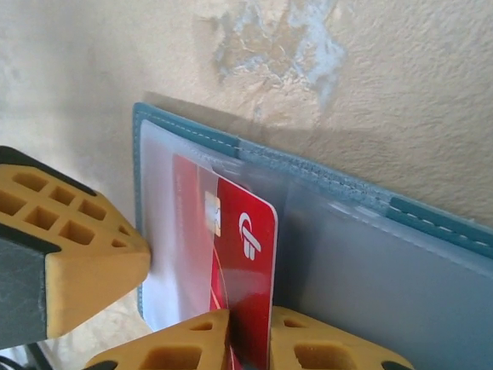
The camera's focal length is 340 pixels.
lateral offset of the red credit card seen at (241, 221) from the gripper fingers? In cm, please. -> 0.2 cm left
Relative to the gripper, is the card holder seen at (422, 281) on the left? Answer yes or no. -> no
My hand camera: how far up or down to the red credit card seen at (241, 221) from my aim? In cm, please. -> 3.2 cm up
